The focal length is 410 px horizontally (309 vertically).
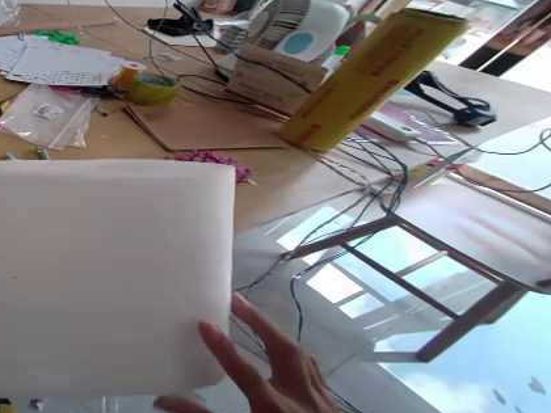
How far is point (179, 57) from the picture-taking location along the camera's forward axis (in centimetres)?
120.4

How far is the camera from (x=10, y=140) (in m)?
0.55

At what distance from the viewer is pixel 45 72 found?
0.79 m

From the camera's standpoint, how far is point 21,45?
88.3cm

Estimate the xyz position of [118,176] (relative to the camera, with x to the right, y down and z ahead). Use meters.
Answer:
(-0.078, -0.020, 0.255)

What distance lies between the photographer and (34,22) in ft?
3.43

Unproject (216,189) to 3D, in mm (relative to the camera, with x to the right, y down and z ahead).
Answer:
(-30, -13, 314)

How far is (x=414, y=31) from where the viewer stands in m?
0.81

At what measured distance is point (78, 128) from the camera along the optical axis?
66.7cm

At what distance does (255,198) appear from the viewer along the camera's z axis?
2.474 ft

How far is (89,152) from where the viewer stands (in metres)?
0.63

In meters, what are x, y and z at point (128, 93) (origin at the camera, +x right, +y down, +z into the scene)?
(-0.238, -0.299, 0.849)
